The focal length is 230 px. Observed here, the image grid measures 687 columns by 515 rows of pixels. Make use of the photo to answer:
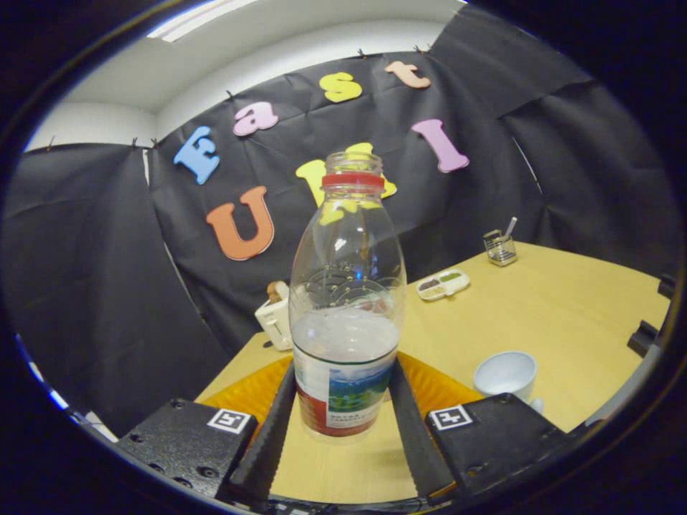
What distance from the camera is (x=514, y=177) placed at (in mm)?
851

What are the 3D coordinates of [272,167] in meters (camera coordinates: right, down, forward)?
(-0.312, -0.463, 0.937)

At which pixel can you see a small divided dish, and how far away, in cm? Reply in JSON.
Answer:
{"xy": [441, 284], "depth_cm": 66.8}

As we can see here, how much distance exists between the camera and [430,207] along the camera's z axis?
89.1 cm

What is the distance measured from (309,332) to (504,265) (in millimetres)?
745

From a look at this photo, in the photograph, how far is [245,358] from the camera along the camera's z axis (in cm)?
64.9

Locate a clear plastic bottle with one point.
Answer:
(347, 286)

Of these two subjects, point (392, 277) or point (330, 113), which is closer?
point (392, 277)

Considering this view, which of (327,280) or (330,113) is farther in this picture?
(330,113)

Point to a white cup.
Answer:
(506, 373)

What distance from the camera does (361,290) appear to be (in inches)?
3.68

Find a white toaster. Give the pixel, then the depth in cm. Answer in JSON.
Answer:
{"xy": [275, 320], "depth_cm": 61.8}

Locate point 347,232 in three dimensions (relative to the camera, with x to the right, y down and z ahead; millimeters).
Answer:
(2, -12, 96)

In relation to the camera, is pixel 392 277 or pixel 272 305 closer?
pixel 392 277

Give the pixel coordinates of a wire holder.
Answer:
(501,247)

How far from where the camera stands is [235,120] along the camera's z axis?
949 mm

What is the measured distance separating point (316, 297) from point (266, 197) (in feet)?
3.099

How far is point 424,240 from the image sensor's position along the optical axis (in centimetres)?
90.2

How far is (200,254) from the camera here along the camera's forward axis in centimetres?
92.4

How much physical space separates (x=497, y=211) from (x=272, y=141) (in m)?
1.097

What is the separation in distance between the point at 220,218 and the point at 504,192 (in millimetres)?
1303

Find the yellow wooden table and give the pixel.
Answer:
[562,315]

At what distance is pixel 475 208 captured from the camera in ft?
2.913
